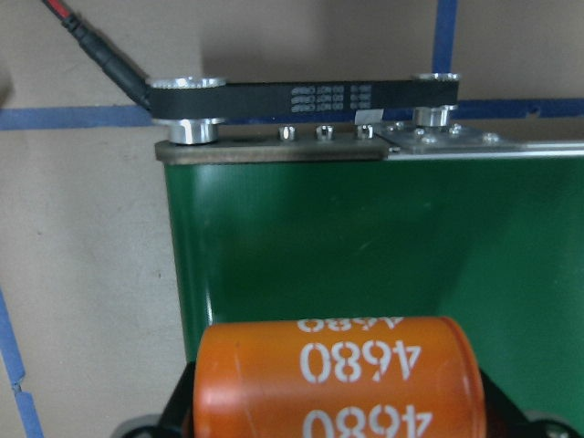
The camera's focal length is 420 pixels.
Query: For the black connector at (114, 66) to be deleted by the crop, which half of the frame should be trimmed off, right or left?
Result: left
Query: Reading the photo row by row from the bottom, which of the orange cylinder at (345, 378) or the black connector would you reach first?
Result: the orange cylinder
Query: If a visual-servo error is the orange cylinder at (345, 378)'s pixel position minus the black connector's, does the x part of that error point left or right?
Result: right
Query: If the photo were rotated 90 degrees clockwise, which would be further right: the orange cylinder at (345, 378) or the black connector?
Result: the black connector
